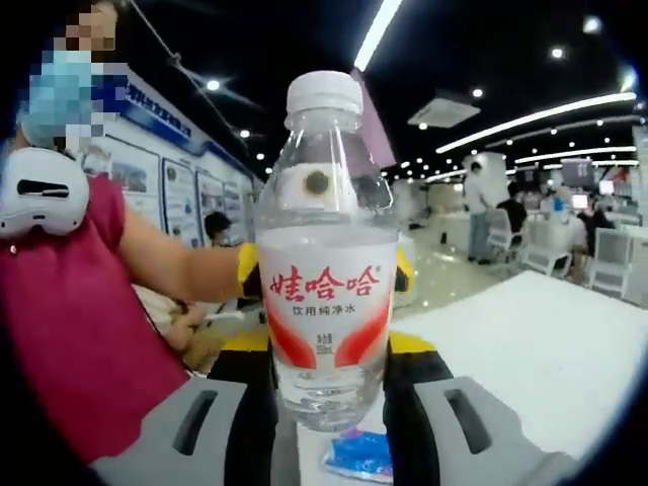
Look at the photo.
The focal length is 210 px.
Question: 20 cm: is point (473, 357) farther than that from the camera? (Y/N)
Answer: Y.

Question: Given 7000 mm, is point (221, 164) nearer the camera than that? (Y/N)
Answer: Y.

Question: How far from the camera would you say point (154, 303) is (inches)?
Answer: ~23.9 in.

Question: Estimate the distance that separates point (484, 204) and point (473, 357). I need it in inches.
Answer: ~134.0 in.

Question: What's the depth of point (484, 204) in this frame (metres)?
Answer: ~2.838 m.

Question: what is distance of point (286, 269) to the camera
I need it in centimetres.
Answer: ~6.7 cm.

